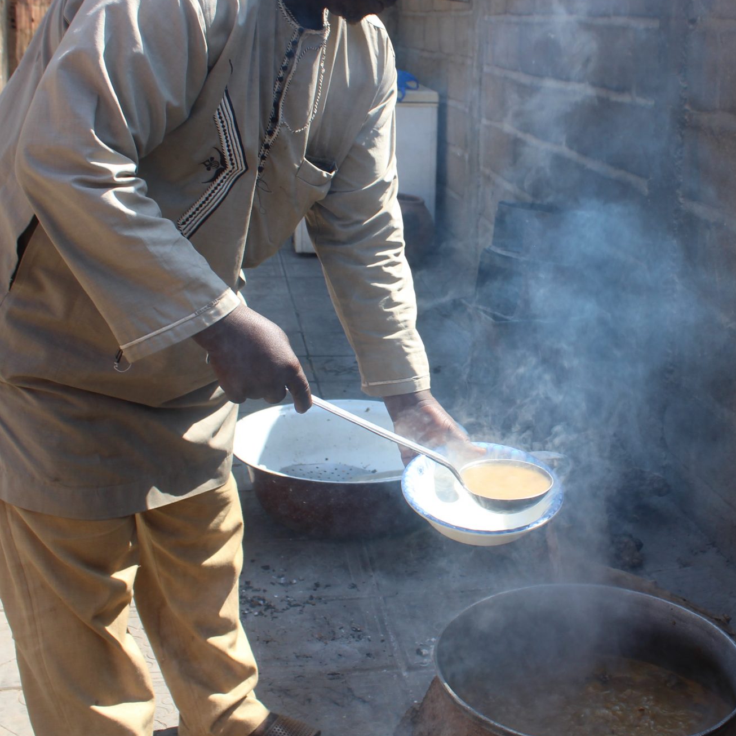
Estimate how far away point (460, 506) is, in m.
2.29
